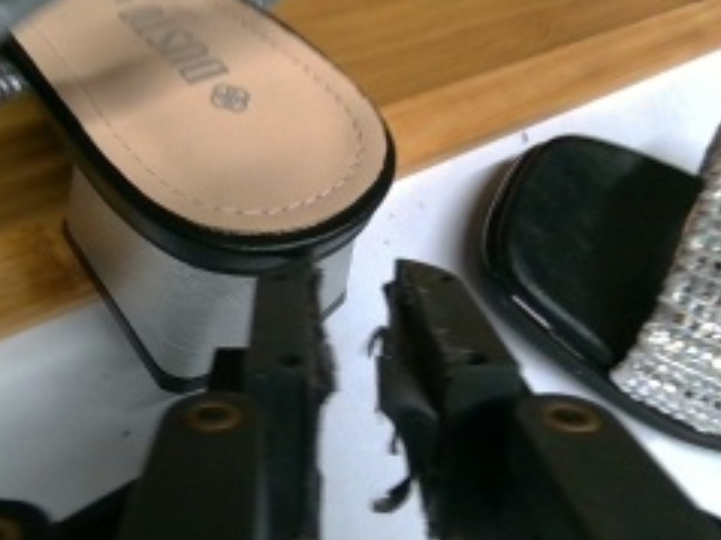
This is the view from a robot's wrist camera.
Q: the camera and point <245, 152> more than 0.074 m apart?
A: Yes
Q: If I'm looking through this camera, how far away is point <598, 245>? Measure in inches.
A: 7.3 in
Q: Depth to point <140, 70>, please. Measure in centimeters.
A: 11.1 cm
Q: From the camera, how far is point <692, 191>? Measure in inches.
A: 8.1 in
